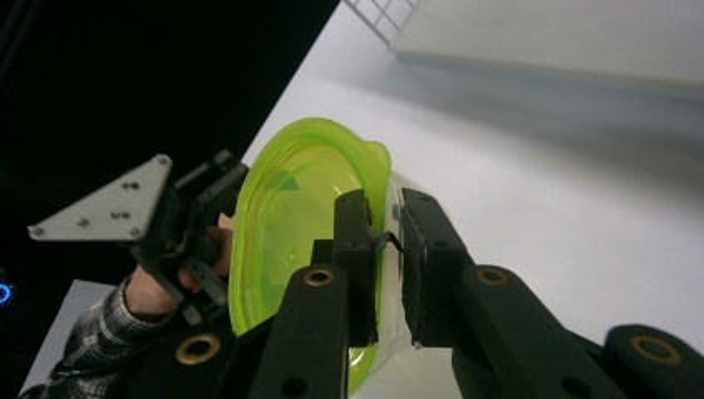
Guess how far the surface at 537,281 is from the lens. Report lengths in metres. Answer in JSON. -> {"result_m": 0.18}
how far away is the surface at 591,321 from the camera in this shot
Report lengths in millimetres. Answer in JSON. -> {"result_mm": 156}
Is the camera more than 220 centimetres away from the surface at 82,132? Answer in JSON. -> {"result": false}
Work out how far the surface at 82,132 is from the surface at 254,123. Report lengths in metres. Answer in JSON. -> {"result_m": 0.48}
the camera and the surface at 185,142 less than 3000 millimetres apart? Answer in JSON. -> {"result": true}
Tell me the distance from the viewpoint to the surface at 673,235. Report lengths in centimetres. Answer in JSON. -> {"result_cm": 15}
